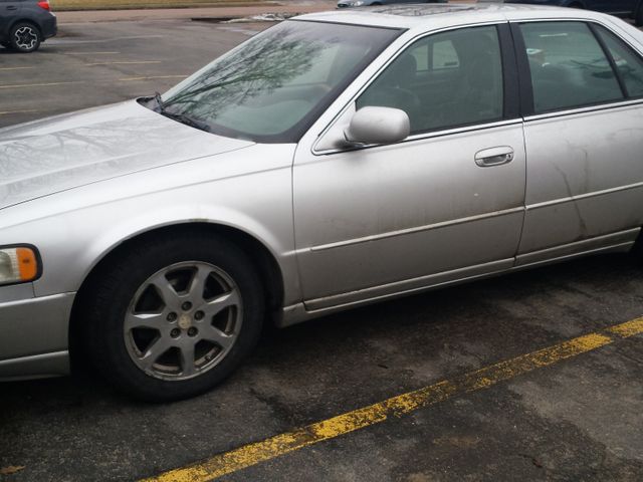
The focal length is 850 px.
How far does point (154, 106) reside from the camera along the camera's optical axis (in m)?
4.57

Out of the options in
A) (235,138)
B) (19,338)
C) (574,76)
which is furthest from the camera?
(574,76)

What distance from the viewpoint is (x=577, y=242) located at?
4.57 metres

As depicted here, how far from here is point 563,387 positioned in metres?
3.77

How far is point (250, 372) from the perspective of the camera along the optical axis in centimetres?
388

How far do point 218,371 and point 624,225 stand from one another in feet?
8.10

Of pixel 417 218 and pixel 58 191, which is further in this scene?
pixel 417 218

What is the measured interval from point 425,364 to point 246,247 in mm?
1025

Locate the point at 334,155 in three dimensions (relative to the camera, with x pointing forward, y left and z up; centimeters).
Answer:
(373, -5, 38)

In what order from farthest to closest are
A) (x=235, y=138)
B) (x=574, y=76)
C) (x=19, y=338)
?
(x=574, y=76)
(x=235, y=138)
(x=19, y=338)

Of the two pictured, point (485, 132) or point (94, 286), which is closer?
point (94, 286)

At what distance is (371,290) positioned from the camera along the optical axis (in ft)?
13.0

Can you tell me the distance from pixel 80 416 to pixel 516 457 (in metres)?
1.73

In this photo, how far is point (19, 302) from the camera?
311 cm

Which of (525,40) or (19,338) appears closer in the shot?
(19,338)

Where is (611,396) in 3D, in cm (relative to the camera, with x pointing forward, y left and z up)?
(371, -126, -67)

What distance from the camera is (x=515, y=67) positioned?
4336 mm

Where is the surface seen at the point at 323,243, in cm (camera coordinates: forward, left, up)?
(371, -1, -1)

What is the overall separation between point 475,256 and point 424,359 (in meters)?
0.59

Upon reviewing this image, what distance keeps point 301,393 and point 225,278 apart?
0.61 m

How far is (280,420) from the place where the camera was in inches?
136

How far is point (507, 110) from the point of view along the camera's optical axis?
425cm

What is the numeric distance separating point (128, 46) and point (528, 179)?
1595 centimetres
